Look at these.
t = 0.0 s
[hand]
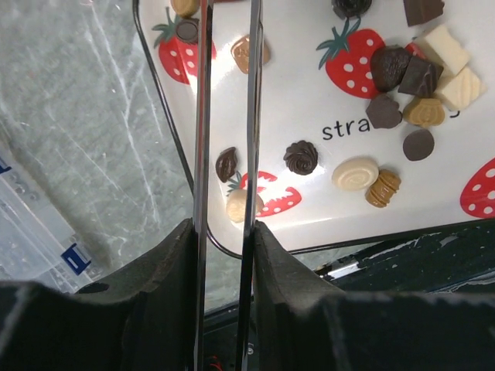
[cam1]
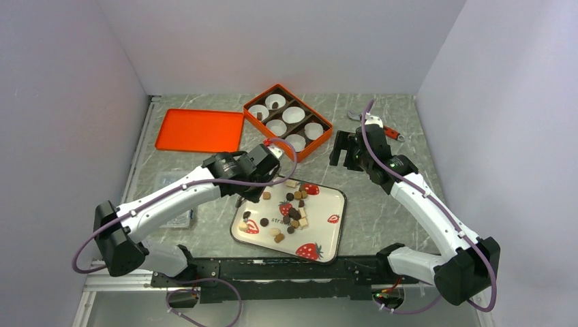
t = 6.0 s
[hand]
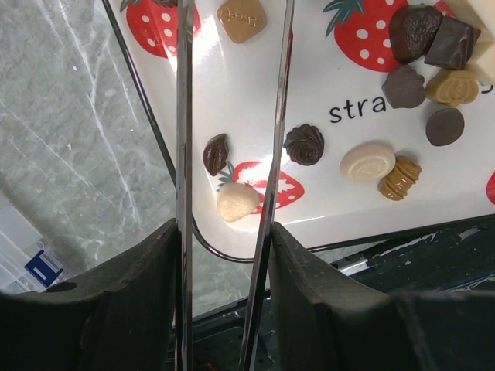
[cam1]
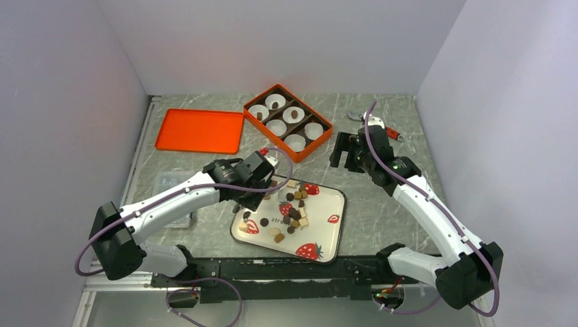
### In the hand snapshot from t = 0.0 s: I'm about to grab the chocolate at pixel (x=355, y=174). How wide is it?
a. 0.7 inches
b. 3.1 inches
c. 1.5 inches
c. 1.5 inches

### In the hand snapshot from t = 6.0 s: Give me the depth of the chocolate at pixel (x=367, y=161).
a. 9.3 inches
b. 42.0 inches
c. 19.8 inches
a. 9.3 inches

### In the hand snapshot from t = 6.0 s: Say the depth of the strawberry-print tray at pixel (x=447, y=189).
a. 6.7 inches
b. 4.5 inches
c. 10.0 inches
c. 10.0 inches

